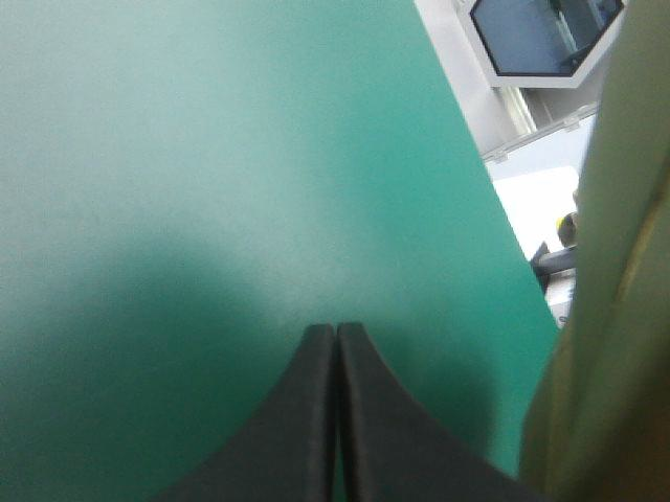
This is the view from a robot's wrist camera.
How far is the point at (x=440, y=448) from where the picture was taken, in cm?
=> 7cm.
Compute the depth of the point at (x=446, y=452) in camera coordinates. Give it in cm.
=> Looks like 7cm.
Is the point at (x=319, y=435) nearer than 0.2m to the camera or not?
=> Yes.
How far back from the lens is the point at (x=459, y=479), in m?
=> I'd estimate 0.06m.
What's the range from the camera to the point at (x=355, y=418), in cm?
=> About 8cm from the camera.
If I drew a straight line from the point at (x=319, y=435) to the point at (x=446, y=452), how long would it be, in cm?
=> Straight line: 2cm.
